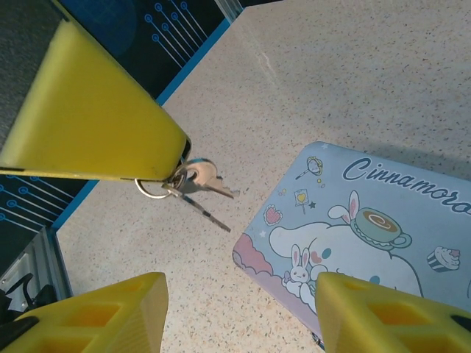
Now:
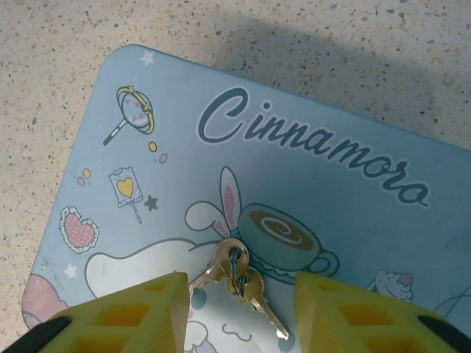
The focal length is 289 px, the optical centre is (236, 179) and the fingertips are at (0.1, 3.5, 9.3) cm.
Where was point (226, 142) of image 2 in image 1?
[356, 180]
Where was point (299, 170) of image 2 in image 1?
[393, 193]
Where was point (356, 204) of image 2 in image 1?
[425, 210]
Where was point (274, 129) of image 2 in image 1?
[382, 175]
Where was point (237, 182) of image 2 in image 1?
[358, 197]
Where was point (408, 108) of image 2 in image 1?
out of view
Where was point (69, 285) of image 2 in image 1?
[259, 240]
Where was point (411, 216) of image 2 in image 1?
[460, 219]
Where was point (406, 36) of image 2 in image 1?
out of view
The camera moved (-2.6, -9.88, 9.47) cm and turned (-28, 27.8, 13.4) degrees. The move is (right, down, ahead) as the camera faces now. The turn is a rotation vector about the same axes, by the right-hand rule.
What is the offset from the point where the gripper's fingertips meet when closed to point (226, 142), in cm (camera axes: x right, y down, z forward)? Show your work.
Same point in image 1: (356, 180)
Lens distortion: small
Corrected for the turn = (356, 180) rotated by (28, -27.8, -13.4) degrees = (193, 17)
Parallax in y = 17 - 142 = -125 px
Pixels from centre = 17 - 179 = -162 px
Depth = (focal length × move down - pixels from centre × move ahead) / parallax = (289 × (-9.88) - (-162) × 9.47) / (-125) = (-2855.32 - (-1534.14)) / (-125) = -1321.18 / (-125) = 10.6 cm
Right of the camera = (x - centre x) × depth / focal length = (226 - 236) × 10.6 / 289 = -0.4 cm
Down from the camera = (y - centre y) × depth / focal length = (142 - 179) × 10.6 / 289 = -1.4 cm
From the fingertips = (right, down, depth) - fingertips = (-0.4, -1.4, 10.6) - (0.1, 3.5, 9.3) = (-0.5, -4.9, 1.3) cm
Between the fingers? no
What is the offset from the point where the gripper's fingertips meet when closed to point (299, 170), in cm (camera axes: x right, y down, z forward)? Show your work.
Same point in image 1: (393, 193)
Lens distortion: small
Corrected for the turn = (393, 193) rotated by (28, -27.8, -13.4) degrees = (229, 28)
Parallax in y = 28 - 170 = -142 px
Pixels from centre = 28 - 179 = -151 px
Depth = (focal length × move down - pixels from centre × move ahead) / parallax = (289 × (-9.88) - (-151) × 9.47) / (-142) = (-2855.32 - (-1429.97)) / (-142) = -1425.35 / (-142) = 10.0 cm
Right of the camera = (x - centre x) × depth / focal length = (299 - 236) × 10.0 / 289 = 2.2 cm
Down from the camera = (y - centre y) × depth / focal length = (170 - 179) × 10.0 / 289 = -0.3 cm
From the fingertips = (right, down, depth) - fingertips = (2.2, -0.3, 10.0) - (0.1, 3.5, 9.3) = (2.1, -3.8, 0.7) cm
Between the fingers? no
